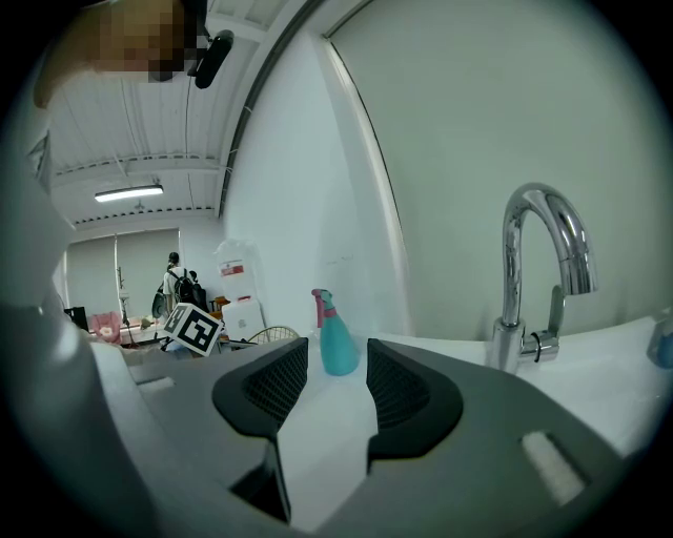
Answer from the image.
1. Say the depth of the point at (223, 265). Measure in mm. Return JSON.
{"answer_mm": 1043}
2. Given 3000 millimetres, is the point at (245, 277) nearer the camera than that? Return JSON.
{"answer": true}
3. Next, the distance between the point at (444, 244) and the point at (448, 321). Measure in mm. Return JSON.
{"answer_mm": 211}
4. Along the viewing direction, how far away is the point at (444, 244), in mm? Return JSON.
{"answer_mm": 371}
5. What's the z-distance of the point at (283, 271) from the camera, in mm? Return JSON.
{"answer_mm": 737}
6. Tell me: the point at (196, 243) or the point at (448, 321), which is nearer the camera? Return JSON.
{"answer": "point at (448, 321)"}
